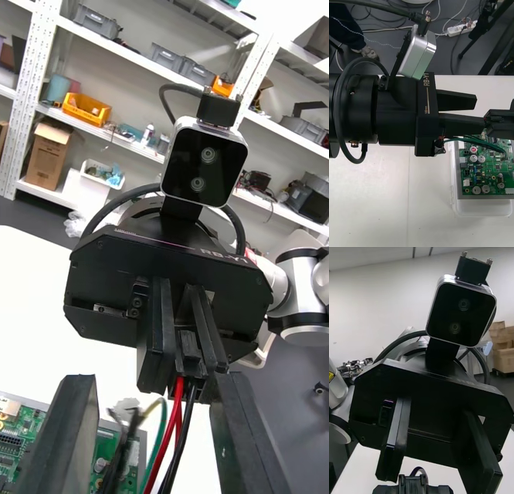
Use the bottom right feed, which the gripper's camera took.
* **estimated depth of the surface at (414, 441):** 17 centimeters
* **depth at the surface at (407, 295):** 477 centimeters
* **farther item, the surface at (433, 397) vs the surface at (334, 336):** the surface at (334, 336)
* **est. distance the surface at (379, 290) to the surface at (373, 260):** 53 centimeters
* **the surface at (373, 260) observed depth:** 456 centimeters
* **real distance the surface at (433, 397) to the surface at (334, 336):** 501 centimeters
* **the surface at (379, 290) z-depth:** 475 centimeters
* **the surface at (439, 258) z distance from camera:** 473 centimeters
